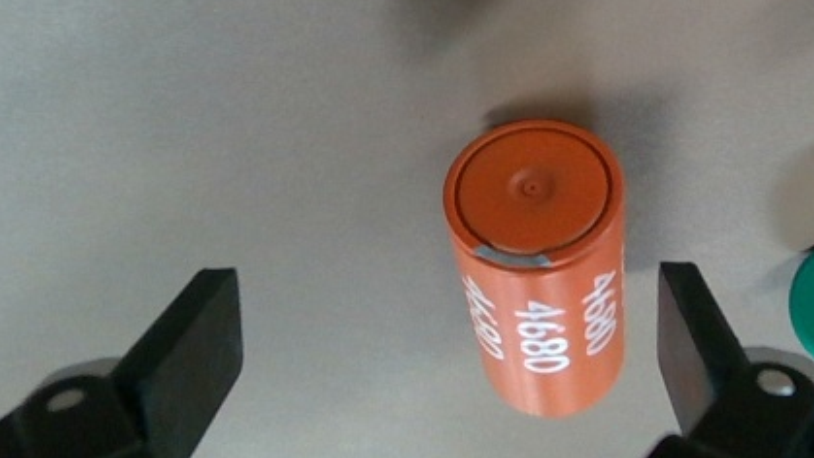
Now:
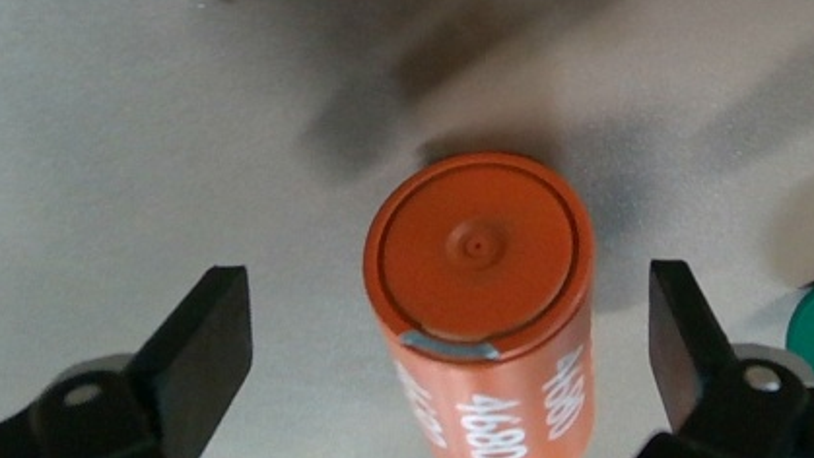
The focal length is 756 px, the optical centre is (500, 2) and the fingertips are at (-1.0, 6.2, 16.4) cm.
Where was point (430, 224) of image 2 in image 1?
[495, 170]
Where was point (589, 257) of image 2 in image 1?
[621, 197]
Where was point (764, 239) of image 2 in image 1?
[768, 205]
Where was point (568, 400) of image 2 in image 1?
[602, 320]
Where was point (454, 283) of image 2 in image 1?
[515, 212]
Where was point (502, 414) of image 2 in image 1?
[550, 321]
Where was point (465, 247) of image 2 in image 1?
[522, 188]
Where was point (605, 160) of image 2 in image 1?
[634, 127]
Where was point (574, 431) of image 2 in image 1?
[607, 353]
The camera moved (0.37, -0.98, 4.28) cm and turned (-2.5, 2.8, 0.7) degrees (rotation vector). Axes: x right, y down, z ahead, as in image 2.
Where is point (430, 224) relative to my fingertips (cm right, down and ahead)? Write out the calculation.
Same point in image 1: (495, 170)
Lens distortion: small
Corrected for the turn = (495, 170) rotated by (2.5, -2.8, -0.7) degrees = (460, 136)
Disparity in y = 136 - 224 = -88 px
Pixels from centre = 136 - 2 = 134 px
Depth = (focal length × move down - pixels from centre × move ahead) / disparity = (756 × (-0.98) - 134 × 4.28) / (-88) = (-740.88 - 573.52) / (-88) = -1314.4 / (-88) = 14.9 cm
Right of the camera = (x - centre x) × depth / focal length = (430 - 500) × 14.9 / 756 = -1.4 cm
Down from the camera = (y - centre y) × depth / focal length = (224 - 2) × 14.9 / 756 = 4.4 cm
From the fingertips = (right, down, depth) - fingertips = (-1.4, 4.4, 14.9) - (-1.0, 6.2, 16.4) = (-0.4, -1.8, -1.5) cm
If I closed now, would that point be between the fingertips? no
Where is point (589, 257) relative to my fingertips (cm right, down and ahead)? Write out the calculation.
Same point in image 1: (621, 197)
Lens distortion: small
Corrected for the turn = (621, 197) rotated by (2.5, -2.8, -0.7) degrees = (584, 160)
Disparity in y = 160 - 257 = -97 px
Pixels from centre = 160 - 2 = 158 px
Depth = (focal length × move down - pixels from centre × move ahead) / disparity = (756 × (-0.98) - 158 × 4.28) / (-97) = (-740.88 - 676.24) / (-97) = -1417.12 / (-97) = 14.6 cm
Right of the camera = (x - centre x) × depth / focal length = (589 - 500) × 14.6 / 756 = 1.7 cm
Down from the camera = (y - centre y) × depth / focal length = (257 - 2) × 14.6 / 756 = 4.9 cm
From the fingertips = (right, down, depth) - fingertips = (1.7, 4.9, 14.6) - (-1.0, 6.2, 16.4) = (2.7, -1.3, -1.8) cm
If I closed now, would that point be between the fingertips? maybe
